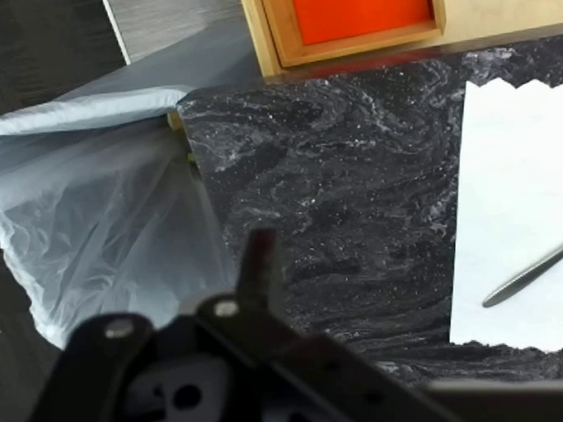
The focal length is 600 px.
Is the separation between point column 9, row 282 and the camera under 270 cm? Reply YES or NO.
YES
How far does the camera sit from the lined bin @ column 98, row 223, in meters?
1.026
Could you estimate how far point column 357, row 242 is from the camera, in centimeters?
53.2
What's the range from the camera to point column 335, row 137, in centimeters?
48.9
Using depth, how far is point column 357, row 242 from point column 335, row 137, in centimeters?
10.1
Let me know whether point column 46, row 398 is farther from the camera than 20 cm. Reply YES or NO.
NO
